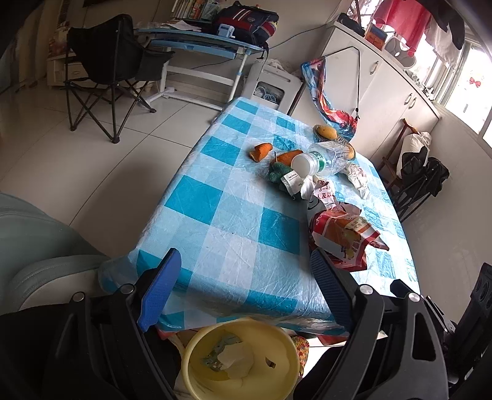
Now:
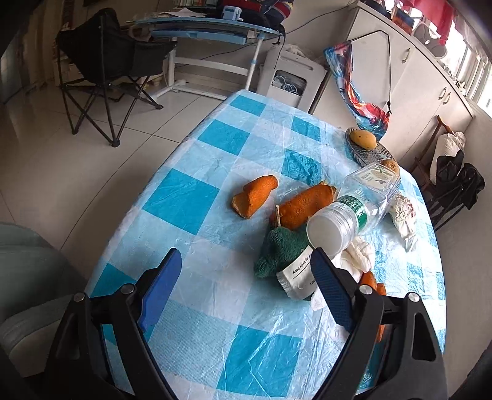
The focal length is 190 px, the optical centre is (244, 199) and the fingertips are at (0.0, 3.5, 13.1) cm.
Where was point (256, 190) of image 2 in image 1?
[263, 147]
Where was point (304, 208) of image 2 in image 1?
[288, 158]
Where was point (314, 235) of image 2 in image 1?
[295, 166]
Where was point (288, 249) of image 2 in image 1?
[285, 169]
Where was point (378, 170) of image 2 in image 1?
[332, 143]
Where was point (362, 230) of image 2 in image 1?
[322, 171]
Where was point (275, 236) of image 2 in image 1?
[276, 164]
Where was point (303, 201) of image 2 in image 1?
[287, 155]
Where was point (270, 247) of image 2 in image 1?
[275, 168]
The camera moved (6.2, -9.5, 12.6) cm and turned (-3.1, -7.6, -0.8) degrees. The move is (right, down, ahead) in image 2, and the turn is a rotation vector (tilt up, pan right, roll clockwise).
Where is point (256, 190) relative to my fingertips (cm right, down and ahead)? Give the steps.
Match in image 1: (263, 147)
Lens distortion: small
With the camera's turn undone = (263, 147) rotated by (3.1, 7.6, 0.8) degrees = (290, 135)
Disparity in y = 135 - 190 = -55 px
Pixels from centre = 135 - 199 = -64 px
Depth = (focal length * move down - pixels from centre * move ahead) / disparity = (190 * (-9.5) - (-64) * 12.6) / (-55) = (-1805 - (-806.4)) / (-55) = -998.6 / (-55) = 18.2 cm
Right of the camera = (x - centre x) * depth / focal length = (256 - 244) * 18.2 / 190 = 1.1 cm
Down from the camera = (y - centre y) * depth / focal length = (190 - 199) * 18.2 / 190 = -0.9 cm
From the fingertips = (right, down, depth) - fingertips = (1.1, -0.9, 18.2) - (0.0, 3.5, 13.1) = (1.1, -4.4, 5.1) cm
Between the fingers? no
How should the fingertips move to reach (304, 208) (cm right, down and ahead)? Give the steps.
Match in image 1: (288, 158)
Lens distortion: small
With the camera's turn undone = (288, 158) rotated by (3.1, 7.6, 0.8) degrees = (317, 146)
Disparity in y = 146 - 208 = -62 px
Pixels from centre = 146 - 199 = -53 px
Depth = (focal length * move down - pixels from centre * move ahead) / disparity = (190 * (-9.5) - (-53) * 12.6) / (-62) = (-1805 - (-667.8)) / (-62) = -1137.2 / (-62) = 18.3 cm
Right of the camera ~ 5.9 cm
Down from the camera ~ 0.8 cm
From the fingertips = (right, down, depth) - fingertips = (5.9, 0.8, 18.3) - (0.0, 3.5, 13.1) = (5.9, -2.7, 5.2) cm
Between the fingers? no
